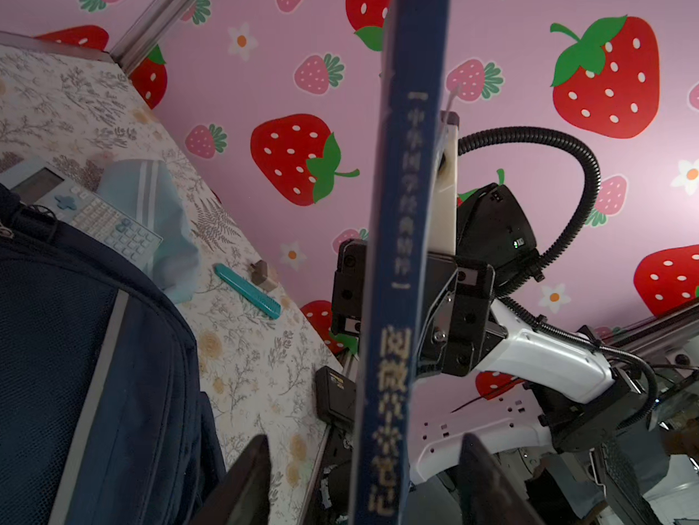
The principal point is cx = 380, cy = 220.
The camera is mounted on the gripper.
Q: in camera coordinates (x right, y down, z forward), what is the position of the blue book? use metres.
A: (0.007, -0.007, 0.061)
